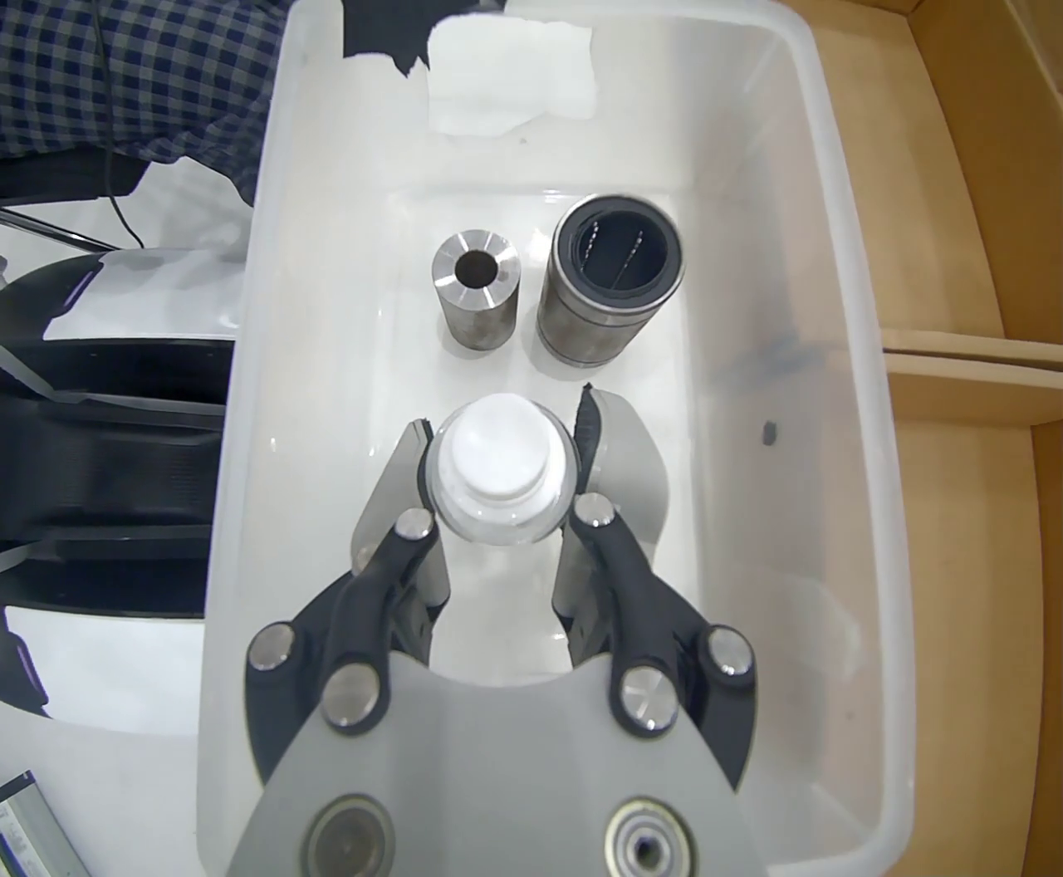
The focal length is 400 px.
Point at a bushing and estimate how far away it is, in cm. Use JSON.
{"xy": [477, 287], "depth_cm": 18.0}
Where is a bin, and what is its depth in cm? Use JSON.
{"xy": [838, 250], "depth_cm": 12.3}
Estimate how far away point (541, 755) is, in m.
0.052
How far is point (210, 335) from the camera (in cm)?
44.2
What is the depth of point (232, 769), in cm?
9.7
